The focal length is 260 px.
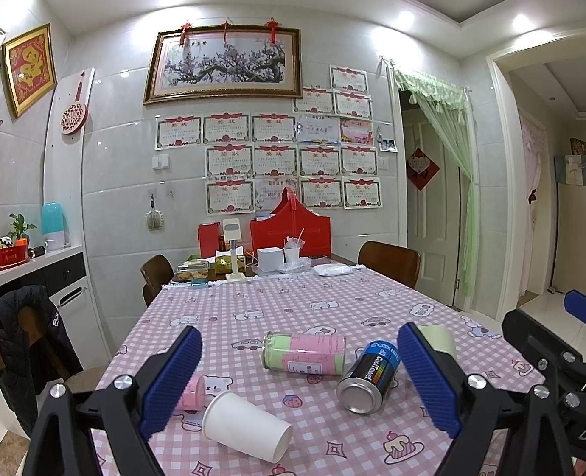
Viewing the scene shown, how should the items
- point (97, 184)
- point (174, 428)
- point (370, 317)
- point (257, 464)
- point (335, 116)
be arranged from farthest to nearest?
point (335, 116) > point (97, 184) > point (370, 317) > point (174, 428) > point (257, 464)

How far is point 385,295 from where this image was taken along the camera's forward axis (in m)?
0.742

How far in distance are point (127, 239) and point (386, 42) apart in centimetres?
230.0

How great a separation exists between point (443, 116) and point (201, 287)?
2.072 metres

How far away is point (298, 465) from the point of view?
21.0 centimetres

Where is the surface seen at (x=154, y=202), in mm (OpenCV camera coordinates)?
(-782, -210, 1325)

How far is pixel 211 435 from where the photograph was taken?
22.3cm

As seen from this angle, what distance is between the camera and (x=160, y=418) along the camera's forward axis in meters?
0.066

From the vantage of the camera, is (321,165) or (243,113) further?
(321,165)

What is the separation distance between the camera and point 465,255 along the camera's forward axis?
197.6cm

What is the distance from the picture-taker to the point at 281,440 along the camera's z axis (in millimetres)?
212

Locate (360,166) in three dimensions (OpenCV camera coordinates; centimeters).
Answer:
(42.9, -46.4, 159.9)

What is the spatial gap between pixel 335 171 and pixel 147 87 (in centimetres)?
128.8

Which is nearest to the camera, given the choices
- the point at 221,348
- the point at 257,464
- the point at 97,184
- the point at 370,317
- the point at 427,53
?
the point at 257,464

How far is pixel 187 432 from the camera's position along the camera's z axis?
25.2 cm

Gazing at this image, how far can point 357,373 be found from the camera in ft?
0.970

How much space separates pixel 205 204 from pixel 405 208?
1313 mm

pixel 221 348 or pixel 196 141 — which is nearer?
pixel 221 348

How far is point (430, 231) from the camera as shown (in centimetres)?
229.2

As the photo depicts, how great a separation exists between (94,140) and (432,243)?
2861mm

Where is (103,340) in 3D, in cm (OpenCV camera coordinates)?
(-123.9, 63.9, 127.7)

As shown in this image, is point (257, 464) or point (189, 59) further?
point (189, 59)

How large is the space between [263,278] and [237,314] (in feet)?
1.074
